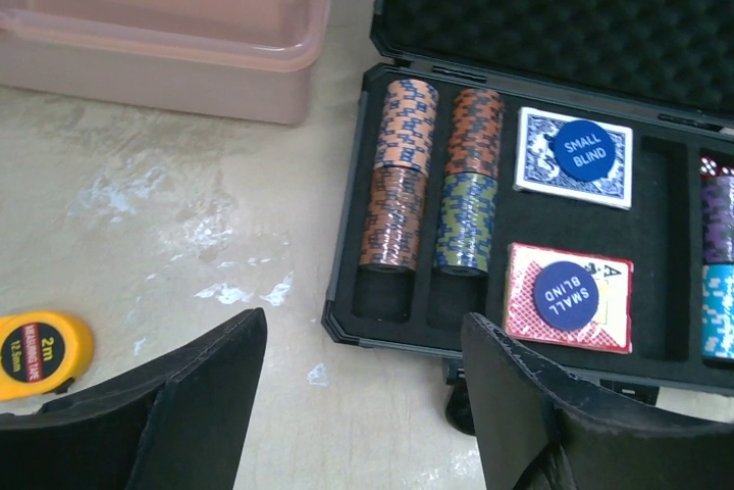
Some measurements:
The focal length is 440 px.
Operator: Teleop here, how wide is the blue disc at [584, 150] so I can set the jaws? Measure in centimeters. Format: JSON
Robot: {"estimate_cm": 4.9}
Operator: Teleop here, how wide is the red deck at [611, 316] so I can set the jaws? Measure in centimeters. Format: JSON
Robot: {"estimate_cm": 6.5}
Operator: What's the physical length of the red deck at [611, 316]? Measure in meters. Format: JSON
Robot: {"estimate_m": 0.091}
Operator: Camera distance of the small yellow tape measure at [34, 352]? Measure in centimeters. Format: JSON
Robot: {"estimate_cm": 29.3}
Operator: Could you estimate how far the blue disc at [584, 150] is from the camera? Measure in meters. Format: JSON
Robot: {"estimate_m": 0.325}
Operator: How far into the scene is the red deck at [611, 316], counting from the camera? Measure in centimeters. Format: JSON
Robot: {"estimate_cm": 30.4}
